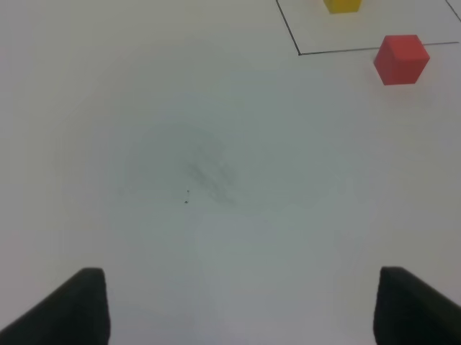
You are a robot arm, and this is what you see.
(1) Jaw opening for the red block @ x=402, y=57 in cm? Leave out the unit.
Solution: 6.0
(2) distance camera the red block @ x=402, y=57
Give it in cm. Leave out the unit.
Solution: 47.9
